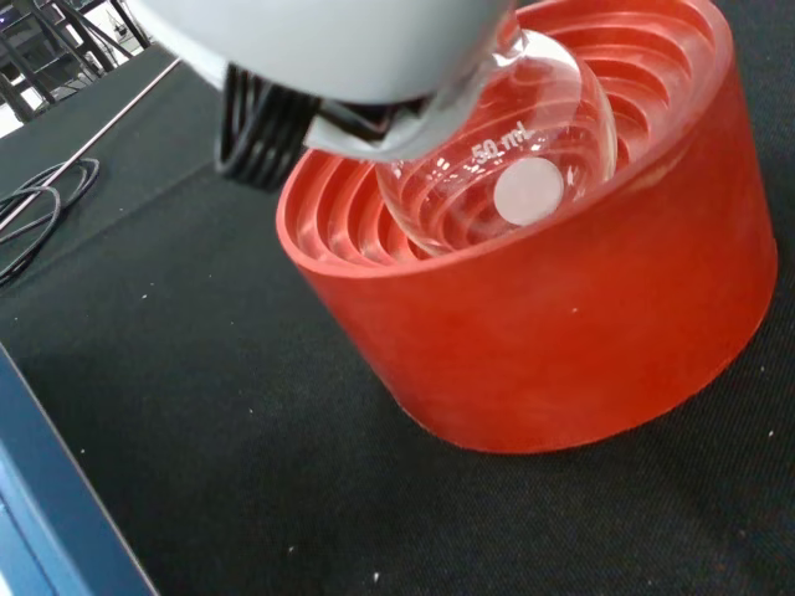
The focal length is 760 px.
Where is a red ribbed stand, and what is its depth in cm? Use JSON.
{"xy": [584, 311], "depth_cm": 12.4}
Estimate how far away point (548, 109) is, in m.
0.139
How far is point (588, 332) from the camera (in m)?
0.126
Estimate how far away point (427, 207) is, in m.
0.146
